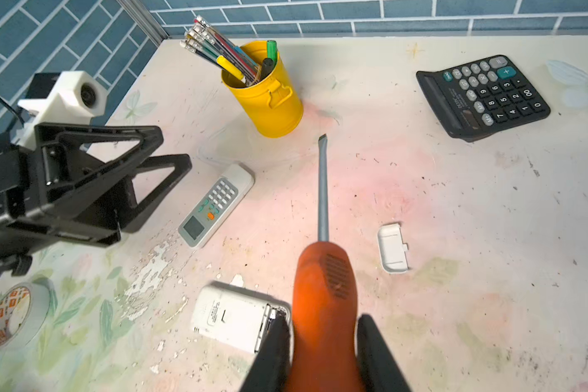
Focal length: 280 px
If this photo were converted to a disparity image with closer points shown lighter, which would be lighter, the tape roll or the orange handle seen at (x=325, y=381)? The orange handle.
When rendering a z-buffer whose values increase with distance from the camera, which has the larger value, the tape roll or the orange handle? The tape roll.
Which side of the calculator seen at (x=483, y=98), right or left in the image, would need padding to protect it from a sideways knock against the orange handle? Left.
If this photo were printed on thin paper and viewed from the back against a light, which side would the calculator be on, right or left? Left.
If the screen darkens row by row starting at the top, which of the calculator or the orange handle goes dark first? The calculator.
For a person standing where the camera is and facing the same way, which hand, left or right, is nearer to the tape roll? Left.
